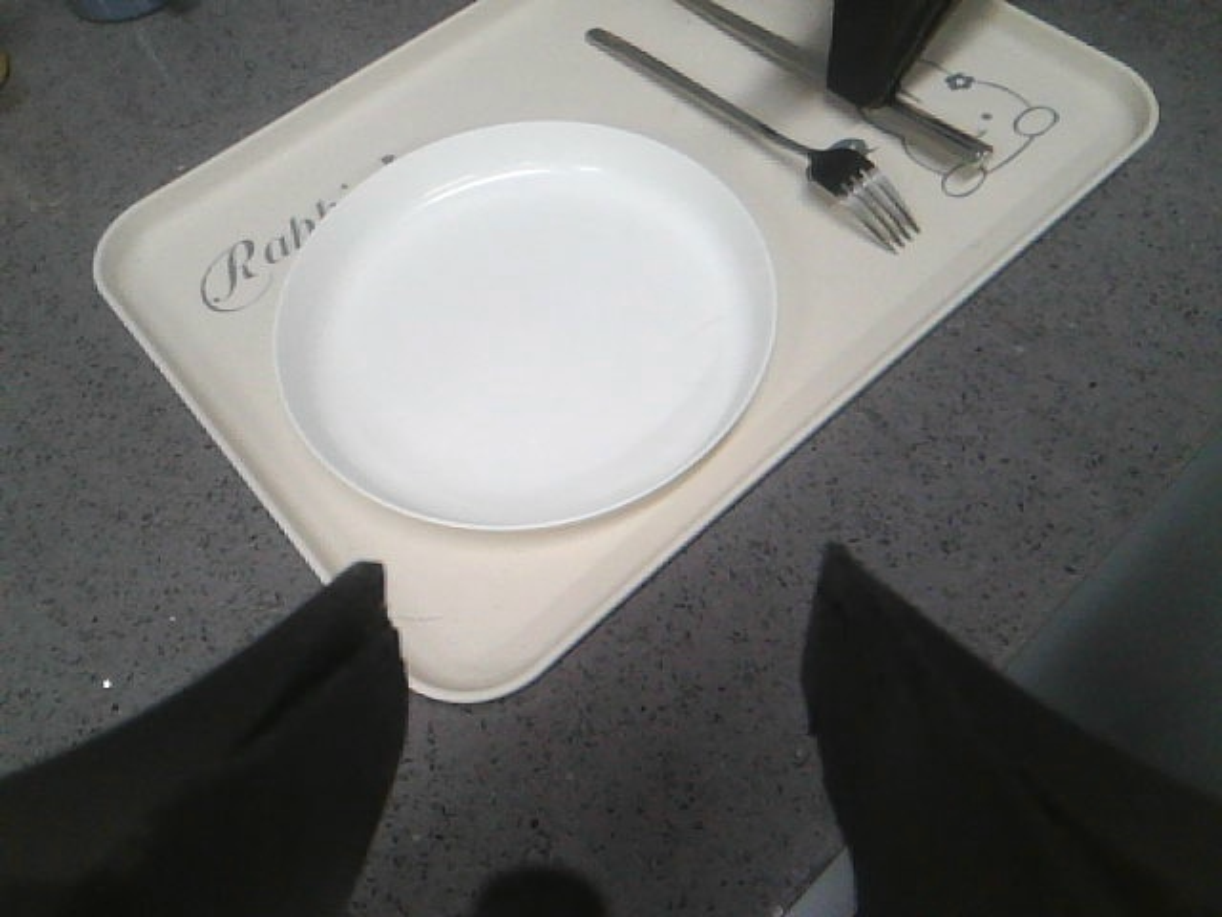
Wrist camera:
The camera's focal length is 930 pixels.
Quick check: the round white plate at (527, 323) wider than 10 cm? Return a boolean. True
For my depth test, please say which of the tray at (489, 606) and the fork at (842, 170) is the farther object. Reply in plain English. Of the tray at (489, 606) and the fork at (842, 170), the one sitting further away is the fork.
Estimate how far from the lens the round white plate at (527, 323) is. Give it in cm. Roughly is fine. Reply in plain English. From the viewpoint of this photo, the round white plate at (527, 323) is 36 cm away.
